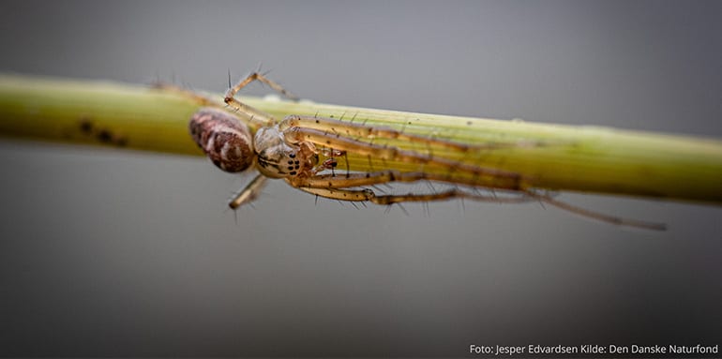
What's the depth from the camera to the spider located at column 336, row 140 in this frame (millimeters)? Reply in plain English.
Seen from the camera, the spider located at column 336, row 140 lies at a depth of 34 mm.
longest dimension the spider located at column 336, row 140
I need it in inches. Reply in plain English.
Tip to tip, the spider located at column 336, row 140 measures about 0.8 in.
